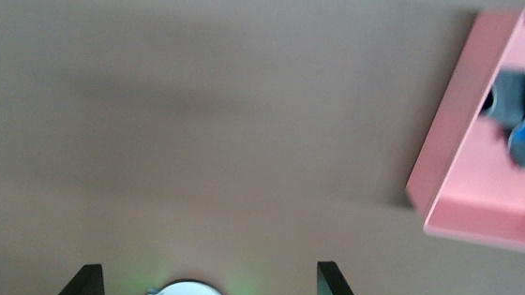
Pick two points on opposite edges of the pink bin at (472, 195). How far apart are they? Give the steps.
Actual size: about 30.2 cm
Edges: (470, 34), (470, 241)
Apparent size = 241 - 34 = 207 px
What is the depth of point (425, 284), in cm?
69.8
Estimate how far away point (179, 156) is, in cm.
61.5
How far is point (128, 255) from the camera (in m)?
0.704
